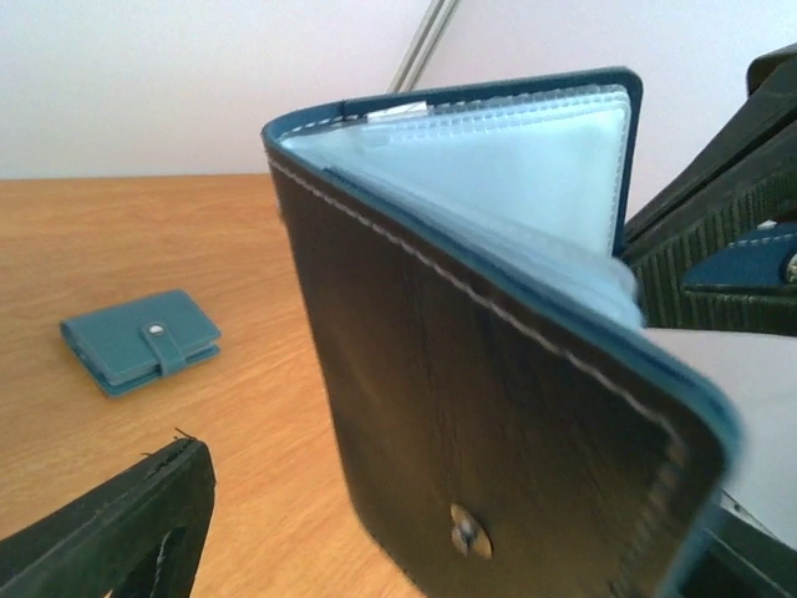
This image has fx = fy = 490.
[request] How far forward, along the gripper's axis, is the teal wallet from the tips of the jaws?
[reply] 25.9 cm
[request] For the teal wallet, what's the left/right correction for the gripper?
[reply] 21.4 cm left
